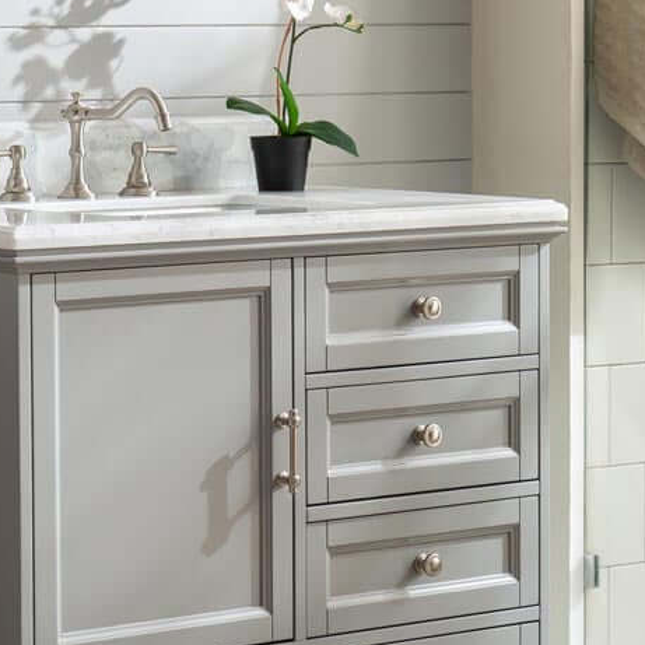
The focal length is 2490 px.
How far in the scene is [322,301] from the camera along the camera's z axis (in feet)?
10.7

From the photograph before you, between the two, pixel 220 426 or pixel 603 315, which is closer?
pixel 220 426

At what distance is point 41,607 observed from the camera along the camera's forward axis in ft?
9.90

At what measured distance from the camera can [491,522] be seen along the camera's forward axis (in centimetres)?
344

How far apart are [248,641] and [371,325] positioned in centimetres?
45

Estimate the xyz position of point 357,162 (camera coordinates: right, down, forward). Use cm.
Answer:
(6, -26, 400)

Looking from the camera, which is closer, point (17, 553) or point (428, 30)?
point (17, 553)

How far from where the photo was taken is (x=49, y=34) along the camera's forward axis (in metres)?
3.62

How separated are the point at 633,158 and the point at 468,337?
0.61m

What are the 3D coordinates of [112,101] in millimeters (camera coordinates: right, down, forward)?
(-312, -328, 3696)

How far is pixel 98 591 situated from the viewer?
3076 mm

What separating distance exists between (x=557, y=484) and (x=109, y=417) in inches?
42.0

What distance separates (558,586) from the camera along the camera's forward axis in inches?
155

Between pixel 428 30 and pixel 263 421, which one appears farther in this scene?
pixel 428 30

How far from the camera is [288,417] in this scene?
322 centimetres

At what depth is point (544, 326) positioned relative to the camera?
3.49 m

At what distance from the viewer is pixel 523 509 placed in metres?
3.48

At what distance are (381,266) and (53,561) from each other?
0.61 m

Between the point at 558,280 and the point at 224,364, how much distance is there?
88cm

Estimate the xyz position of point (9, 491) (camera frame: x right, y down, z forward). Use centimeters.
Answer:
(-38, 21, 300)

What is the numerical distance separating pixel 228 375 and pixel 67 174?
1.94 ft
